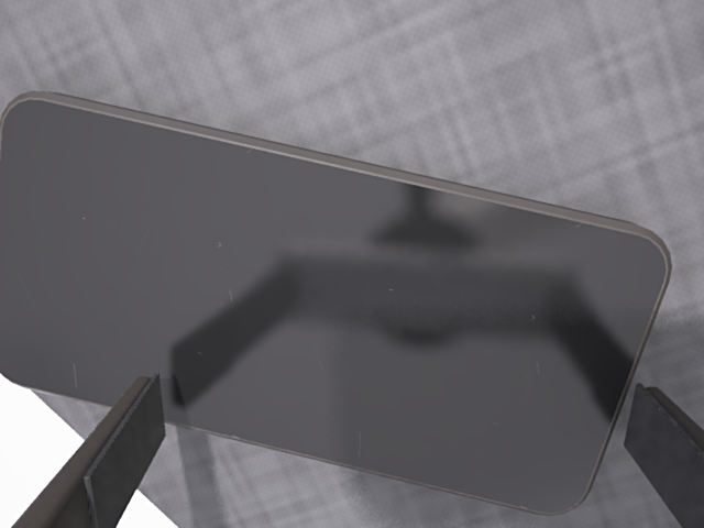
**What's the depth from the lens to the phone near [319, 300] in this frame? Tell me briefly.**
It's 0.129 m away.

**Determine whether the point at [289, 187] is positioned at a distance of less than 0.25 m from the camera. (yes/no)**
Yes

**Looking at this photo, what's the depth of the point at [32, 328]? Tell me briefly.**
About 0.138 m from the camera.

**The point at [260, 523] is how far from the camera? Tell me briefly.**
It's roughly 0.155 m from the lens.

